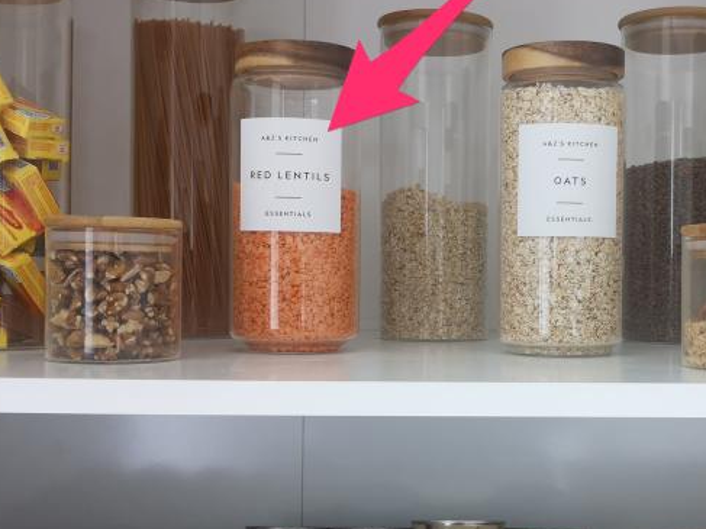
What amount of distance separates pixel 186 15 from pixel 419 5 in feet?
0.86

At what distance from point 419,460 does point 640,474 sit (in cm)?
24

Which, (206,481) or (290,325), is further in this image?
(206,481)

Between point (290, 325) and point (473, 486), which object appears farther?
point (473, 486)

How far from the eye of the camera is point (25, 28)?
1.09 metres

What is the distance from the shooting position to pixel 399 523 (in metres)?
1.25

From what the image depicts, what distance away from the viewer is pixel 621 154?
0.96 meters

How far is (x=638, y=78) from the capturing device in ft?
3.78

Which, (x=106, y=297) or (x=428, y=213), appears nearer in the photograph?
(x=106, y=297)

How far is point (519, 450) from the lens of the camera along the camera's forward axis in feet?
4.07

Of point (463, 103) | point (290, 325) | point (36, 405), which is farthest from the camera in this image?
point (463, 103)

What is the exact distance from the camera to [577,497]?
4.05 ft

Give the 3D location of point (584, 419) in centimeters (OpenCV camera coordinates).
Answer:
(25, 17, 126)

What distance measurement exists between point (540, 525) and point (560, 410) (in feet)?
1.66

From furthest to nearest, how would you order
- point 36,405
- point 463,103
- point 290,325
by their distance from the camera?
point 463,103, point 290,325, point 36,405

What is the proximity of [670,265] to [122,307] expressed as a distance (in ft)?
1.63

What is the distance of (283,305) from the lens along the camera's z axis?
97 cm

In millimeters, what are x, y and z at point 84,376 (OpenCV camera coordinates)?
(-185, 78, 838)

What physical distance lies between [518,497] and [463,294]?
0.93 feet

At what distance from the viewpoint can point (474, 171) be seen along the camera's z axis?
115 cm

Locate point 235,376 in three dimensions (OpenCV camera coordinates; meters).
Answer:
(-0.08, 0.08, 0.82)

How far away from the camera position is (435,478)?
1245 mm

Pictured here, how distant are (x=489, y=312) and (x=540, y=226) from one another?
0.33 m
